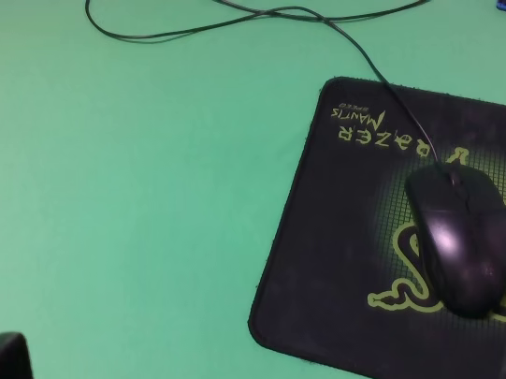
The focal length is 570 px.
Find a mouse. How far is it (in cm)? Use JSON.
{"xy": [458, 239], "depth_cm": 35.9}
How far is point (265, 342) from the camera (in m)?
0.364
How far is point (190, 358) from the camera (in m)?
0.361
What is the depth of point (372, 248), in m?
0.395
